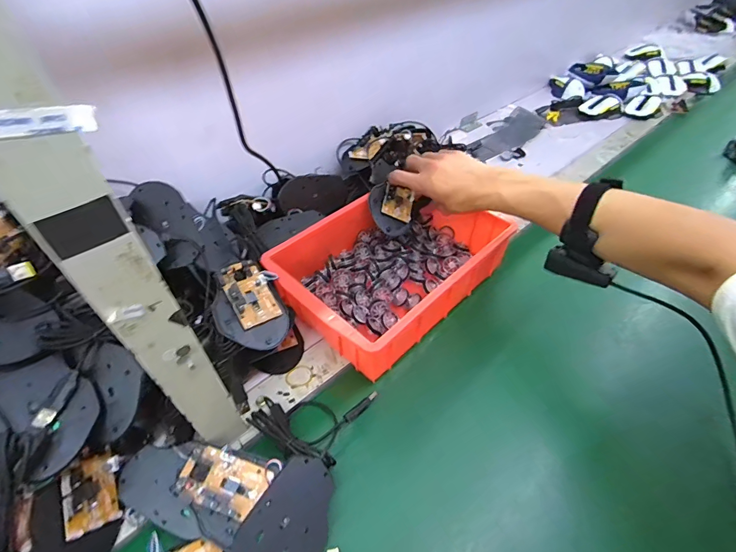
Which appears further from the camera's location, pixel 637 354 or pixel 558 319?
pixel 558 319

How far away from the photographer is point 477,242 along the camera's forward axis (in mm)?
575

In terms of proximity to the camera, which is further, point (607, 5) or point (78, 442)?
point (607, 5)

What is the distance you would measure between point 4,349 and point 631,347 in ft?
2.021

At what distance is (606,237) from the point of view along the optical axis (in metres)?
0.371

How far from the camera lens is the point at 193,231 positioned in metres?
0.424

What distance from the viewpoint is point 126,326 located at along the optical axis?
242 mm

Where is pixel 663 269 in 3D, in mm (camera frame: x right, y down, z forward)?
(262, -6, 341)

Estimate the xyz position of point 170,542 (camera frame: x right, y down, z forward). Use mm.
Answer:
(-173, 234, 339)

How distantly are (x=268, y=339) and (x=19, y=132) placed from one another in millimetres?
293

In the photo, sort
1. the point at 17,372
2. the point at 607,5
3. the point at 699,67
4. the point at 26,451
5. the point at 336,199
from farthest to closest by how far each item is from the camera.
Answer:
the point at 607,5, the point at 699,67, the point at 336,199, the point at 17,372, the point at 26,451

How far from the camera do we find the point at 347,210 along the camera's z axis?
575mm

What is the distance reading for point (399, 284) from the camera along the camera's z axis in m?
0.533

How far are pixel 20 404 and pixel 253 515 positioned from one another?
0.703 ft

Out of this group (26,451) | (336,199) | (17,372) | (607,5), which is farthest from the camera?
(607,5)

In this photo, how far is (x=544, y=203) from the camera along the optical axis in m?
0.410

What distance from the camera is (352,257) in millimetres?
571

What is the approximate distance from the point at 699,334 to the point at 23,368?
2.070 ft

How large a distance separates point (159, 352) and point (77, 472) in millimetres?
165

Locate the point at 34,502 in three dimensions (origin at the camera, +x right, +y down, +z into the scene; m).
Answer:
(-0.263, 0.179, 0.304)

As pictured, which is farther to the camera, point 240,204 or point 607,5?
point 607,5

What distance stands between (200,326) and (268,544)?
0.210m

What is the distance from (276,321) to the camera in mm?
429
